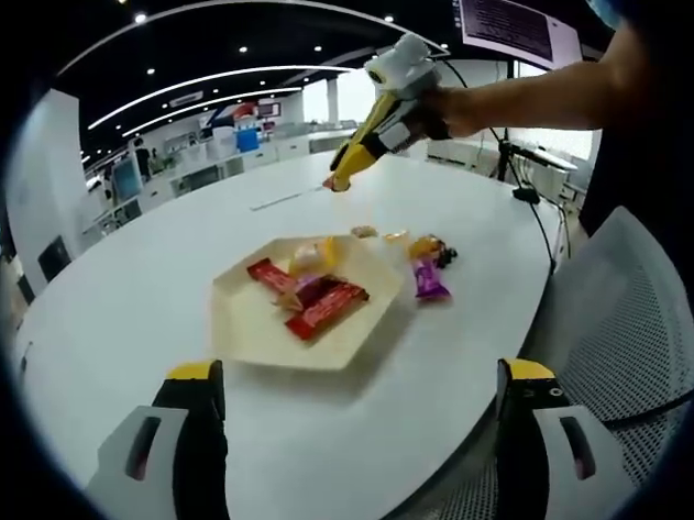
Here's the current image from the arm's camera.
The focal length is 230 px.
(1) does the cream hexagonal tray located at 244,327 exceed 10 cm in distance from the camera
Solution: Yes
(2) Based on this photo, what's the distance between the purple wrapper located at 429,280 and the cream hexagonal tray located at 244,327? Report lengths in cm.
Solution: About 21 cm
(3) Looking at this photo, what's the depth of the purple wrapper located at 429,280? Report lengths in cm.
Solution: About 25 cm
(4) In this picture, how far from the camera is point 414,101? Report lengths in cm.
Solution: About 21 cm
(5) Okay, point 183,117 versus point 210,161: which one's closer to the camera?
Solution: Point 210,161
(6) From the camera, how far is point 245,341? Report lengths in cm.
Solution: About 21 cm
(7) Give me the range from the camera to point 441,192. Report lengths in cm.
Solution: About 56 cm
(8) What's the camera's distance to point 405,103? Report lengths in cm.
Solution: About 22 cm
